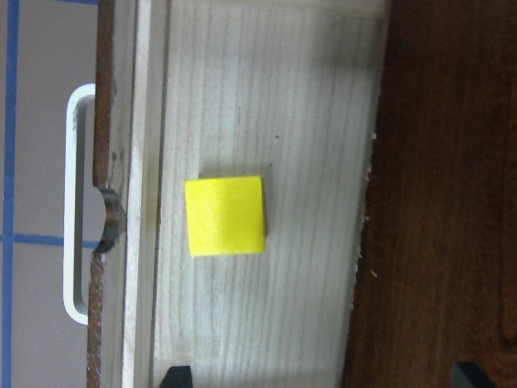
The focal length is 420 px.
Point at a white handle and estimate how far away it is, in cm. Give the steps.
Pixel: (83, 95)
Edge pixels: (73, 319), (81, 86)
Span in the image = √((81 - 73)² + (319 - 86)²) = 233 px
True span ≈ 15.8 cm
Distance from the camera = focal length · true span / span in the image = 420 · 15.8 / 233 = 28.5 cm
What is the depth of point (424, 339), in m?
0.251
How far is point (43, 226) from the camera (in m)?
0.434
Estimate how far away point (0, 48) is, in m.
0.407
